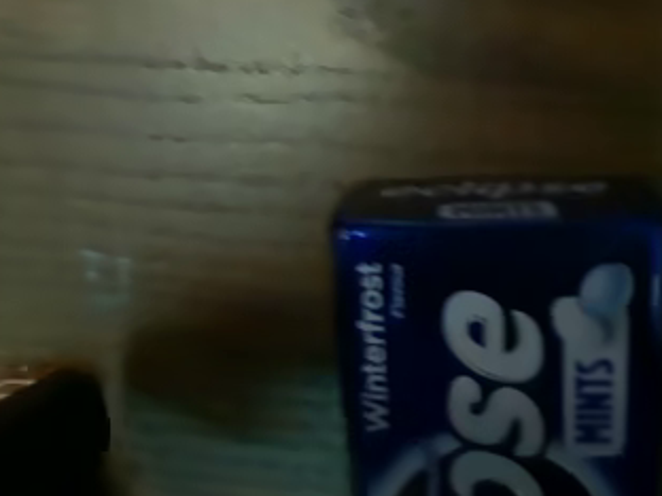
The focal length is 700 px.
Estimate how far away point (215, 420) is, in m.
0.11
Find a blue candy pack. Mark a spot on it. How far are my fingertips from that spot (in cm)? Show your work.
Where the fingertips would meet: at (433, 374), depth ≈ 9.9 cm
Blue candy pack: at (503, 270), depth ≈ 7.7 cm
Forward = object depth - fingertip depth = 7.7 - 9.9 = -2.2 cm
Right of the fingertips ≈ 0.8 cm
Down from the fingertips ≈ -1.8 cm
Total distance = √(forward² + right² + down²) = √((-2.2)² + 0.8² + (-1.8)²) = 3.0 cm
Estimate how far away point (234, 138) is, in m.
0.10
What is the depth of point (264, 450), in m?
0.11
